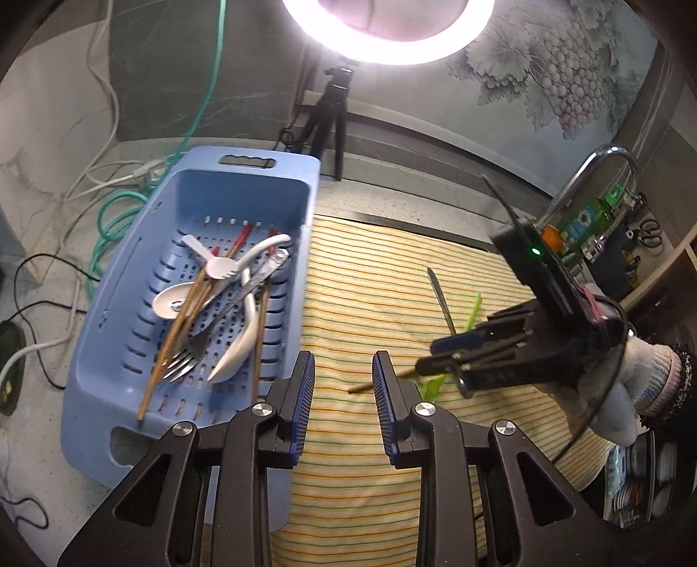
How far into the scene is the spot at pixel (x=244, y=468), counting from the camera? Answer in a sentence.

Relative to the camera, the spot at pixel (x=244, y=468) sits at a depth of 54 millimeters.

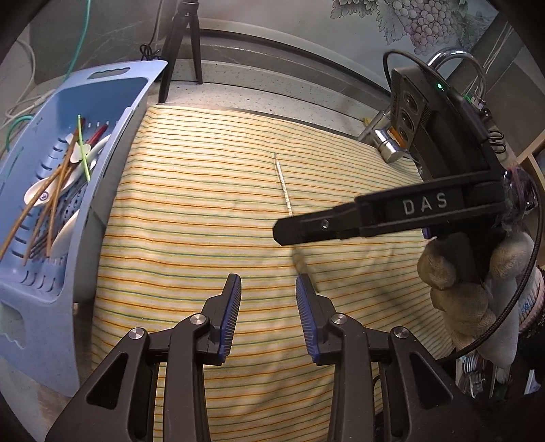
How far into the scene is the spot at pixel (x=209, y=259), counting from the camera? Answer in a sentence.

Relative to the camera, the spot at pixel (x=209, y=259) sits at a depth of 170 millimeters.

